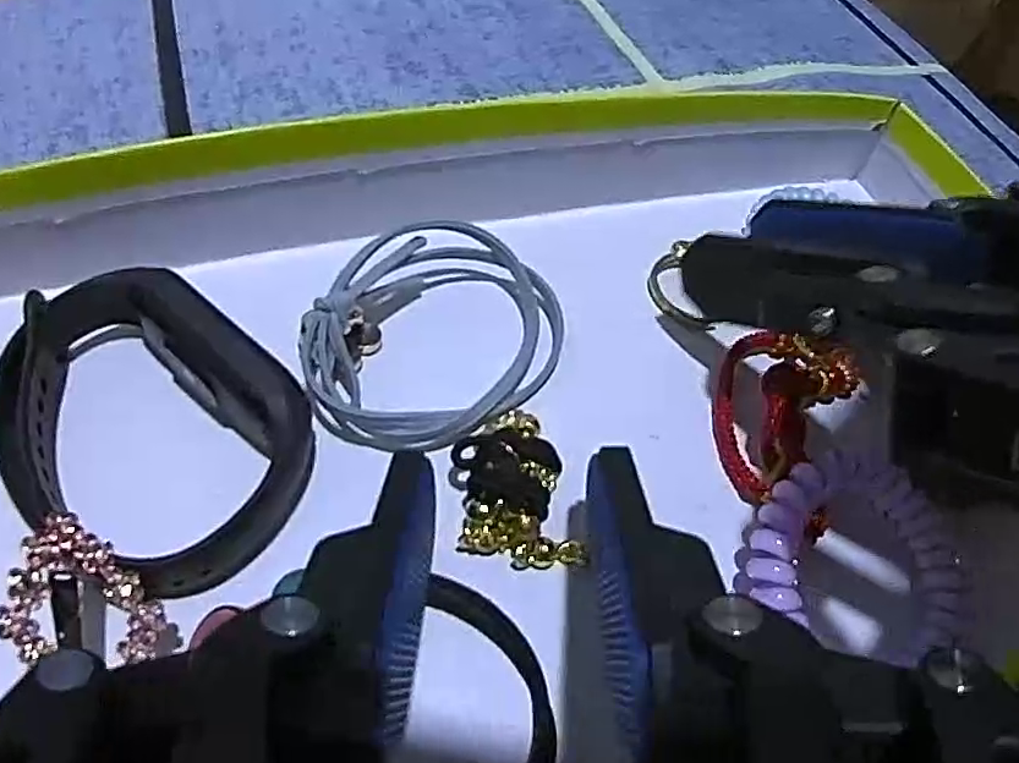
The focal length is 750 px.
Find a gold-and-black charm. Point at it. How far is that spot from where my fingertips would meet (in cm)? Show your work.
Where the fingertips would meet: at (505, 473), depth ≈ 13.1 cm
Gold-and-black charm: at (510, 490), depth ≈ 13.0 cm
Ahead = object depth - fingertip depth = 13.0 - 13.1 = -0.1 cm
Right of the fingertips ≈ 0.1 cm
Down from the fingertips ≈ 0.3 cm
Straight-line distance = sqrt(ahead^2 + right^2 + down^2) = sqrt((-0.1)^2 + 0.1^2 + 0.3^2) = 0.3 cm
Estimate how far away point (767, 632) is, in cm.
7.3
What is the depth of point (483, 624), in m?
0.118
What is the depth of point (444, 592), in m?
0.120
